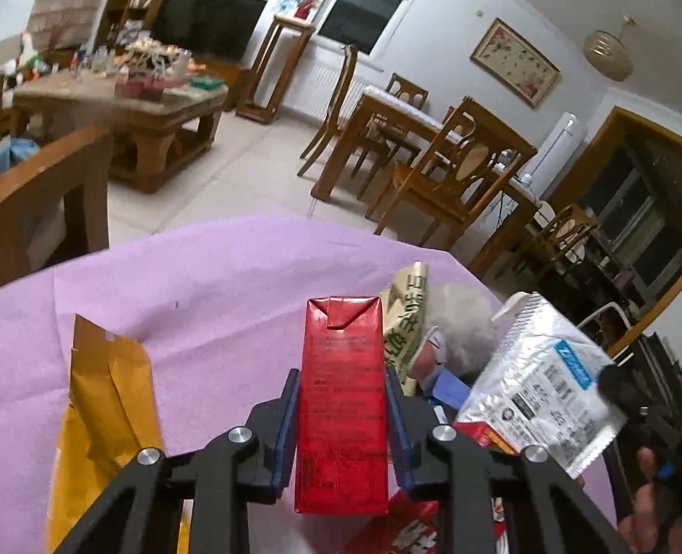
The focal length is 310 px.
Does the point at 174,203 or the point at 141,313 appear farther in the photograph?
the point at 174,203

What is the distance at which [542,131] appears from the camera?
290.5 centimetres

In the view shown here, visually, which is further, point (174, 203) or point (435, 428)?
point (174, 203)

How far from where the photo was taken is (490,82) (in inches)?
107.07

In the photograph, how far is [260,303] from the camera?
0.214m

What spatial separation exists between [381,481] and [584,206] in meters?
4.851

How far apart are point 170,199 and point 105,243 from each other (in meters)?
0.739

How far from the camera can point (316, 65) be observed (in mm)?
2753

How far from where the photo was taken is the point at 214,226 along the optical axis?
9.71 inches

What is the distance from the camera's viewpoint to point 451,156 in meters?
1.407

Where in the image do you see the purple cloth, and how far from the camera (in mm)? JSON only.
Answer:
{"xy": [200, 278], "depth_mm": 204}

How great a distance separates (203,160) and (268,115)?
1.297m

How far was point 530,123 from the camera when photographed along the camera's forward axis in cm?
289.4

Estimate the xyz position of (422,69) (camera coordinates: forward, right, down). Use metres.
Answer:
(2.771, 0.881, -2.320)

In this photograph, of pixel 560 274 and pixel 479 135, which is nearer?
pixel 479 135

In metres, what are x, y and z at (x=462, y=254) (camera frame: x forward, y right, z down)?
(2.496, 1.037, -0.205)

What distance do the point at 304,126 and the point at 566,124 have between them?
306.5 centimetres

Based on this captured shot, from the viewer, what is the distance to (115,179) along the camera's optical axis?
1.322m
